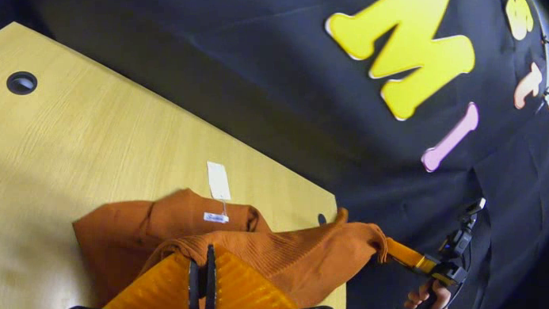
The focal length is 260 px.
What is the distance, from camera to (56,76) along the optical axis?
29.5 centimetres

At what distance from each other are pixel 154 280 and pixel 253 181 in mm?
489

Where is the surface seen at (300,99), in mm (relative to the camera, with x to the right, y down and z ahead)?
(56, -124, 500)

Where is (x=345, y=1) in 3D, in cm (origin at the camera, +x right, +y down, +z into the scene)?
(13.3, -26.7, 32.8)

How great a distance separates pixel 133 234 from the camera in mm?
285

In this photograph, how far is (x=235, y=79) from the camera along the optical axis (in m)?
0.44

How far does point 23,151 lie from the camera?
0.696 ft

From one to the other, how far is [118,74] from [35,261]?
40.4 cm

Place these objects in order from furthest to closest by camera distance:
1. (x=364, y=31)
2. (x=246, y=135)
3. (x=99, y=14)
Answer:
(x=246, y=135) → (x=364, y=31) → (x=99, y=14)

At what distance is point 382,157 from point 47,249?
782 mm

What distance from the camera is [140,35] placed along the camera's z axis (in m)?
0.33

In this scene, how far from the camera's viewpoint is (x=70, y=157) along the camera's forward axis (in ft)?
0.89

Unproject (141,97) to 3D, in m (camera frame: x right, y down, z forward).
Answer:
(-0.250, -0.125, 0.424)

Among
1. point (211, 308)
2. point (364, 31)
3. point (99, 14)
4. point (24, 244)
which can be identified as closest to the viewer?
point (211, 308)

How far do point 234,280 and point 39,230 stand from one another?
0.28m

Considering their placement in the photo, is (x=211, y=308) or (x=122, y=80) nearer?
(x=211, y=308)

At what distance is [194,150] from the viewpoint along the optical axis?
47.6 cm

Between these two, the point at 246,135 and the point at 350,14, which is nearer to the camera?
the point at 350,14

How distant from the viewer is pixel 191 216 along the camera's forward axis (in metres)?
0.38

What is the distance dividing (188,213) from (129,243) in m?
0.12

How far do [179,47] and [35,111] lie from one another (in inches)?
10.56

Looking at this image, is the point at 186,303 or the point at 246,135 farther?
the point at 246,135

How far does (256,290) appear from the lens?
0.09 metres
